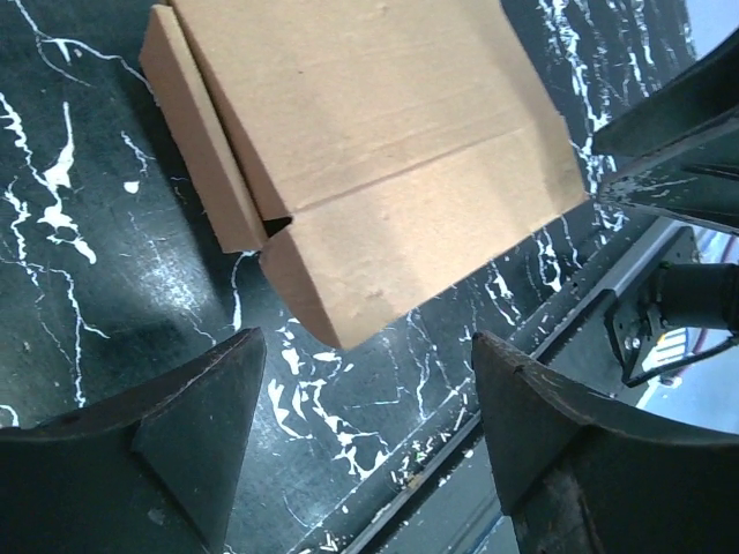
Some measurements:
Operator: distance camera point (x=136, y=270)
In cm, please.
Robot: 19.4 cm, roughly.
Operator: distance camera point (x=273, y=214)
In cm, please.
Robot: 16.4 cm, roughly.
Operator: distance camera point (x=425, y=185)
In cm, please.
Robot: 18.6 cm, roughly.
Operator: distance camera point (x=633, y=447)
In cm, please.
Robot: 5.8 cm, roughly.
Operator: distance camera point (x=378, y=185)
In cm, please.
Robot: 17.3 cm, roughly.
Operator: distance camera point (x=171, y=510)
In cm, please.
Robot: 8.1 cm, roughly.
